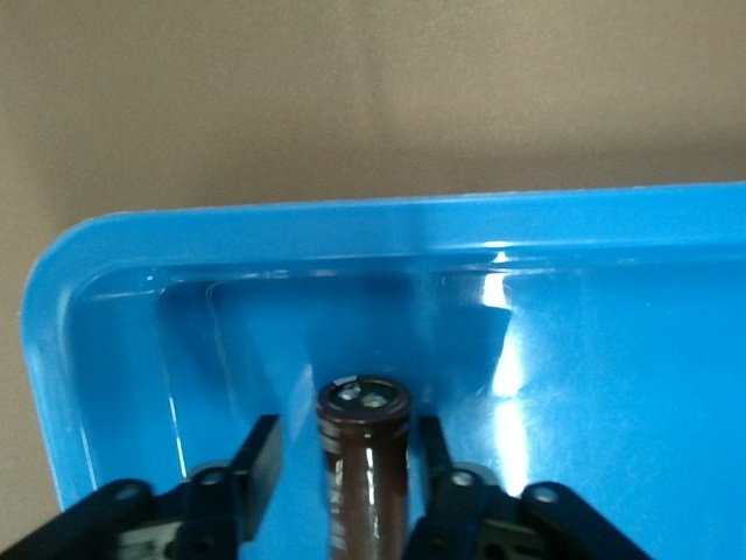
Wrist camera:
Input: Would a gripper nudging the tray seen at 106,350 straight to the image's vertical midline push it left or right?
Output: Right.
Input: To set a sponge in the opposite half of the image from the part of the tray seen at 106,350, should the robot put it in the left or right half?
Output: Right.
